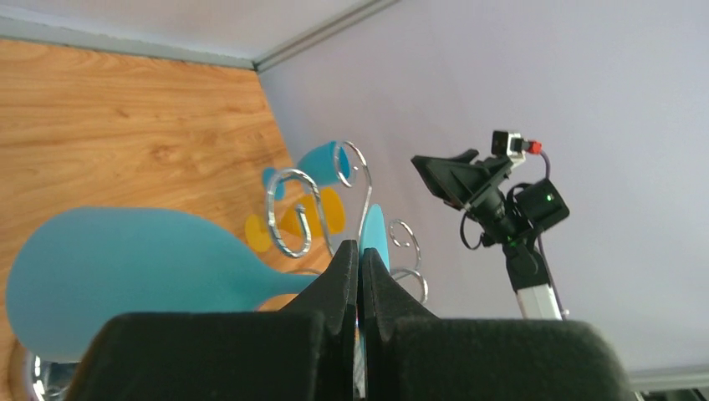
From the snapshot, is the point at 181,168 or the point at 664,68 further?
the point at 664,68

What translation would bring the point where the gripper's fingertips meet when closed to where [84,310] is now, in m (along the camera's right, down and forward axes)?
(-0.122, 0.029, 0.009)

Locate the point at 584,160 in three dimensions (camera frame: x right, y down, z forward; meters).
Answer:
(0.472, -0.091, 0.754)

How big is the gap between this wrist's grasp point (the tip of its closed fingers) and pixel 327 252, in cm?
76.4

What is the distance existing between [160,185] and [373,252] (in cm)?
49.0

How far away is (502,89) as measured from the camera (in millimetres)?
764

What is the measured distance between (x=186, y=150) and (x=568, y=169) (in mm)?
751

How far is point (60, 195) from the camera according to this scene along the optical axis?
1.294 ft

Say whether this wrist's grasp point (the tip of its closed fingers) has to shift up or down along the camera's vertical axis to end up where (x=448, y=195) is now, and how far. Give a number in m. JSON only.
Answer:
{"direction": "up", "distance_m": 0.032}

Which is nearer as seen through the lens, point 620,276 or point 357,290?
point 357,290

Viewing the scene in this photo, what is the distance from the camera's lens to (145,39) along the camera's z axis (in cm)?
57.7

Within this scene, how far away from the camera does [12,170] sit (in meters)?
0.361

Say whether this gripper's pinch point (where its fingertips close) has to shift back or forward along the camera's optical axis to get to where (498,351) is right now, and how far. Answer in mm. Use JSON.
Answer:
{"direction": "back", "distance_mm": 117}

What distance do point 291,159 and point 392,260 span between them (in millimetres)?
367

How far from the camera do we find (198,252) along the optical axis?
0.167m

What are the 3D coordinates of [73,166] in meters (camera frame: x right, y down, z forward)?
(-0.335, -0.044, 0.415)

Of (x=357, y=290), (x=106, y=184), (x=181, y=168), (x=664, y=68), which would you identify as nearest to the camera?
(x=357, y=290)

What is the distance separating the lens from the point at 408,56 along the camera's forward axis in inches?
31.57

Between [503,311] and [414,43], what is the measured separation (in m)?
0.676

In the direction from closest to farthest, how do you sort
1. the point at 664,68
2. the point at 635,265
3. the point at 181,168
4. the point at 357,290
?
1. the point at 357,290
2. the point at 181,168
3. the point at 664,68
4. the point at 635,265

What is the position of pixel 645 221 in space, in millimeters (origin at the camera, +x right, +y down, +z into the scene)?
(598, 37, 750)

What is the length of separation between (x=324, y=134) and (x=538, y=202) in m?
0.540

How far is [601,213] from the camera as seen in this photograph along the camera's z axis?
30.38 inches

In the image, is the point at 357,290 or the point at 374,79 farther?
the point at 374,79

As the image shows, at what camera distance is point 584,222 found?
2.581 ft

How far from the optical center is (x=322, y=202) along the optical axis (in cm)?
62.9

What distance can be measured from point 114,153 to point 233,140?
0.251 metres
